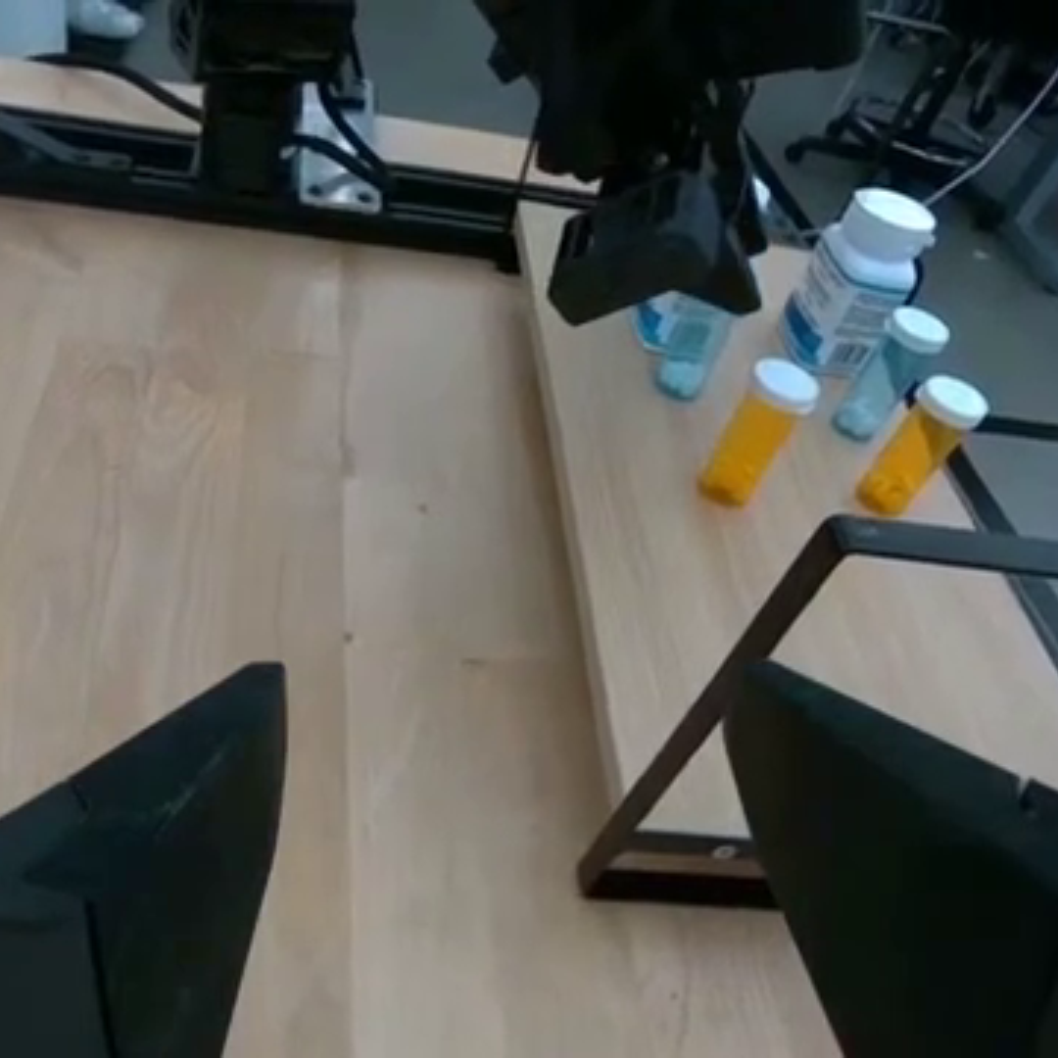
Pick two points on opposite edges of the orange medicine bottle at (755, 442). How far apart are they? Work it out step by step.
Actual span ≈ 6.4 cm
Endpoints: (727, 503), (793, 365)
Span in pixels = sqrt((793 - 727)^2 + (503 - 365)^2) = 153 px
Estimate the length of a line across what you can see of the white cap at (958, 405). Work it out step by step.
Actual span ≈ 2.7 cm
Endpoints: (921, 386), (984, 418)
Span in pixels = sqrt((984 - 921)^2 + (418 - 386)^2) = 71 px
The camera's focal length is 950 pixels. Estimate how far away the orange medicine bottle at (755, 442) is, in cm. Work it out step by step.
Depth = focal length * actual span / span in pixels = 950 * 6.4 / 153 = 39.7 cm
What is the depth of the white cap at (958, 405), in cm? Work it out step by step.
Depth = focal length * actual span / span in pixels = 950 * 2.7 / 71 = 36.1 cm
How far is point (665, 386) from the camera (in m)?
0.46
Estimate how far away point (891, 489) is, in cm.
41.8
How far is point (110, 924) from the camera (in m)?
0.06
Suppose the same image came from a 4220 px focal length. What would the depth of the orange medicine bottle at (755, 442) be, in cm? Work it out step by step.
Depth = focal length * actual span / span in pixels = 4220 * 6.4 / 153 = 176.5 cm
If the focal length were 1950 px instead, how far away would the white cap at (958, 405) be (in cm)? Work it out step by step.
Depth = focal length * actual span / span in pixels = 1950 * 2.7 / 71 = 74.2 cm
